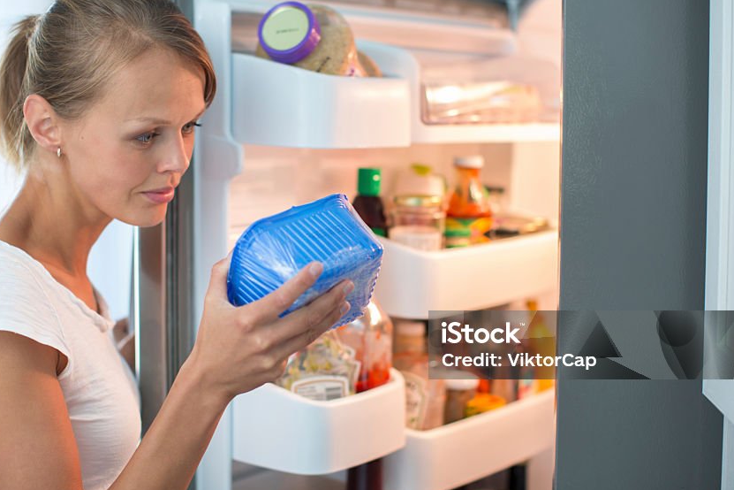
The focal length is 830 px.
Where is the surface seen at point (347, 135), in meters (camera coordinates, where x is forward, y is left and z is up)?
(0.96, 0.02, 0.13)

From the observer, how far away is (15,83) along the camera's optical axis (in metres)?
0.93

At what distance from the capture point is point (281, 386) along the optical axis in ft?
3.34

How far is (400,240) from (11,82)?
1.72 feet

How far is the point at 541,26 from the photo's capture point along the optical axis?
131 centimetres

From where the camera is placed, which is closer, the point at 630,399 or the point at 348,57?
the point at 630,399

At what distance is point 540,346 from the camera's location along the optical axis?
127 cm

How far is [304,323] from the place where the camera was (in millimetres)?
662

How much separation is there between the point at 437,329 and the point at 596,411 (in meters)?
0.34

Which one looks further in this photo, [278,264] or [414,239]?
[414,239]

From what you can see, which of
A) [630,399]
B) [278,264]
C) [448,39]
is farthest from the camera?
[448,39]

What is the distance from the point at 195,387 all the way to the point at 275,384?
33cm

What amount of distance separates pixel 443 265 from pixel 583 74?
38 cm

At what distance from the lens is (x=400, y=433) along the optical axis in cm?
108

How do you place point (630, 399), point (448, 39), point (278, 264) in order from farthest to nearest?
point (448, 39)
point (630, 399)
point (278, 264)

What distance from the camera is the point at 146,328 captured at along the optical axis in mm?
986

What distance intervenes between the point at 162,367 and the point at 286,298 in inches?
16.1

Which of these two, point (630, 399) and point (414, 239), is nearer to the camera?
point (630, 399)

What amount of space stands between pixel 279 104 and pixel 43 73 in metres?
0.26

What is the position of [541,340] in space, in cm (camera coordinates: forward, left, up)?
(128, -27, -15)

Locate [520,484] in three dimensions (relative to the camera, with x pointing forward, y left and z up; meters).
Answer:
(1.43, -0.26, -0.41)

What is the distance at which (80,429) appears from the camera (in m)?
0.86

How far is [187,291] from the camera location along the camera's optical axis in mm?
995
